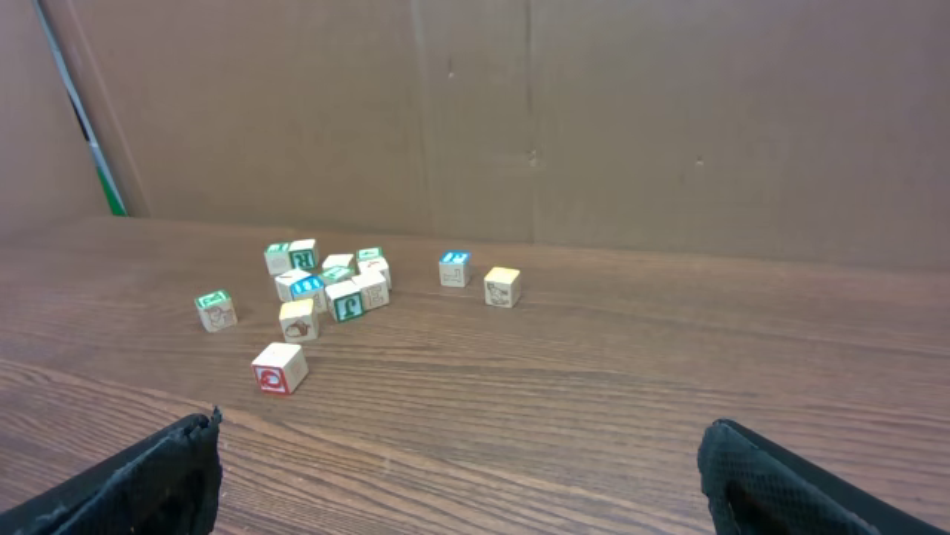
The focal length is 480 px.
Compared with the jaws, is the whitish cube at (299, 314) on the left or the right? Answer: Left.
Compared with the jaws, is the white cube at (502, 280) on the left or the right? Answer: Right.
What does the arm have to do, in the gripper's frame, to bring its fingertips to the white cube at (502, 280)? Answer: Right: 30 millimeters / down: 147 millimeters / forward: 370 millimeters.
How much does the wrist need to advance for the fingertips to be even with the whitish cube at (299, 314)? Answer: 327 millimeters.
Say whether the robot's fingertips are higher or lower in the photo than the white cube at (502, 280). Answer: Lower.
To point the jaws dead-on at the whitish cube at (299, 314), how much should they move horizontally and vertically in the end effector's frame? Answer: Left: 167 millimeters / down: 162 millimeters.
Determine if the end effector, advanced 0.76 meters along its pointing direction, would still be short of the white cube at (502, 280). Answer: No.
